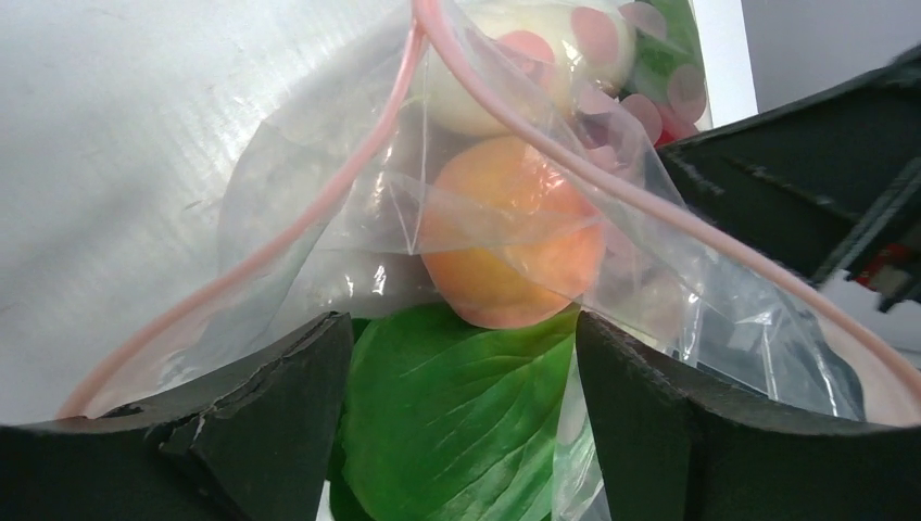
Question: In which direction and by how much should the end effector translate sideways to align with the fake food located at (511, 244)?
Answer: 0.019m right

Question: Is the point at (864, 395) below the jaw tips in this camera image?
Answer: yes

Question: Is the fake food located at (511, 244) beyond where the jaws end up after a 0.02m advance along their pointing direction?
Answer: yes

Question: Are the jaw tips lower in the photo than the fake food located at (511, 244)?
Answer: yes

